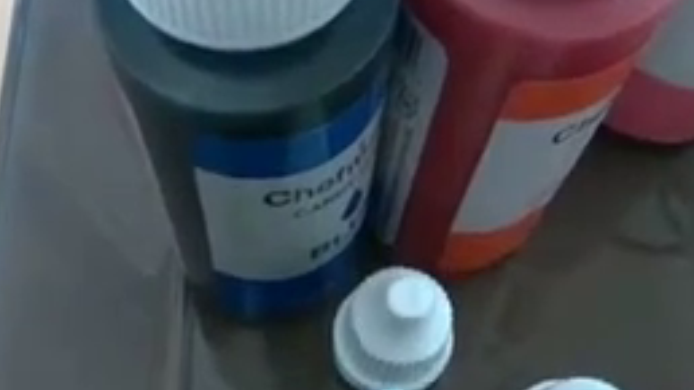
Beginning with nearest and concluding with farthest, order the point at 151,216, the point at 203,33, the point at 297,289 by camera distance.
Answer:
1. the point at 203,33
2. the point at 297,289
3. the point at 151,216

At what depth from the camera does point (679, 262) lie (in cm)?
17.4

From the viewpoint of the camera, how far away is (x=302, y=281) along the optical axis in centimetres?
14.5

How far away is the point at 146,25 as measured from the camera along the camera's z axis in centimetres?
10.1

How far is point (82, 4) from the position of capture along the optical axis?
19.3 cm

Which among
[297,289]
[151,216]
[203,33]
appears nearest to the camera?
[203,33]

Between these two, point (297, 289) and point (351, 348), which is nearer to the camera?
point (351, 348)

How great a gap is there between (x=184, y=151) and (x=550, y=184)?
0.201ft

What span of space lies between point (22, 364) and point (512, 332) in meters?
0.09

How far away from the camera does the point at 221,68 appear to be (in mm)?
101

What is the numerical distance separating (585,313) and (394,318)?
5.9 cm

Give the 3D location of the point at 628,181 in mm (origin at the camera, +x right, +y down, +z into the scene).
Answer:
(56, -2, 181)

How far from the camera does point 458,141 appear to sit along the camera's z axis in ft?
0.41

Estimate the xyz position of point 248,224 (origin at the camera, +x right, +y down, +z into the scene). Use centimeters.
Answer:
(-1.4, 0.4, 12.4)

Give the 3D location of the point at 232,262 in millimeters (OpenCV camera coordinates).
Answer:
(-18, 11, 137)

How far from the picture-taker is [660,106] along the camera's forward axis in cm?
17.1

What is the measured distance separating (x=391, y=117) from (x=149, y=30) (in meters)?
0.04

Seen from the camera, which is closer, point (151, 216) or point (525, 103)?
point (525, 103)

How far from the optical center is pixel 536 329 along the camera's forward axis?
165mm

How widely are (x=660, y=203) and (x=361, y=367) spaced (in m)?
0.08

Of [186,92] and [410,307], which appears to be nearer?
[186,92]

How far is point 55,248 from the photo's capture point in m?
0.17
